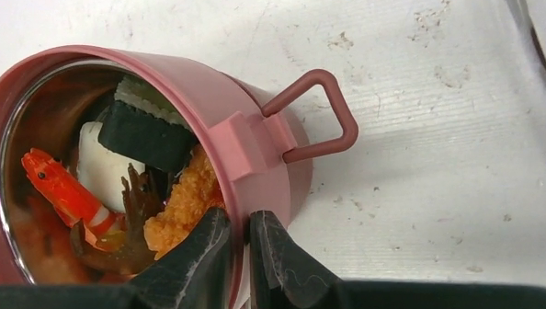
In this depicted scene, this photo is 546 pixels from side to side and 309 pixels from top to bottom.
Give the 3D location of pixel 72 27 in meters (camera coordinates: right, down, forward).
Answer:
(-0.245, -0.155, 0.474)

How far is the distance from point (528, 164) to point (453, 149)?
49 mm

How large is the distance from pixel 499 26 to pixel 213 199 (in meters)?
0.26

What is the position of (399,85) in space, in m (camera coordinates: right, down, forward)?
(0.101, -0.055, 0.328)

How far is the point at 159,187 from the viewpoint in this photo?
190 millimetres

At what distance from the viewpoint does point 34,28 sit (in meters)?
0.50

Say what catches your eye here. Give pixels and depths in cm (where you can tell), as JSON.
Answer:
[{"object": "food", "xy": [128, 196], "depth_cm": 18.6}, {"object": "dark band", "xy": [142, 131]}, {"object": "thin loop clasp", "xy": [321, 114], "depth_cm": 35.2}, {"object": "red-striped shrimp", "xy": [69, 196], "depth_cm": 18.2}]

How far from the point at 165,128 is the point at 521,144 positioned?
0.26 metres

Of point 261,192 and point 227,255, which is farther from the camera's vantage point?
point 261,192

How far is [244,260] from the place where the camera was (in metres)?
0.14

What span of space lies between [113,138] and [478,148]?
261mm

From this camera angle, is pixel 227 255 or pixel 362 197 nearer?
pixel 227 255

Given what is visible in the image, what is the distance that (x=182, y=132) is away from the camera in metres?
0.18

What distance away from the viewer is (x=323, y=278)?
0.08 m

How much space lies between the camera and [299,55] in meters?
0.36

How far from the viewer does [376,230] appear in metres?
0.33

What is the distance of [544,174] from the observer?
289mm

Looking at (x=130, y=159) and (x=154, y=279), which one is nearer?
(x=154, y=279)
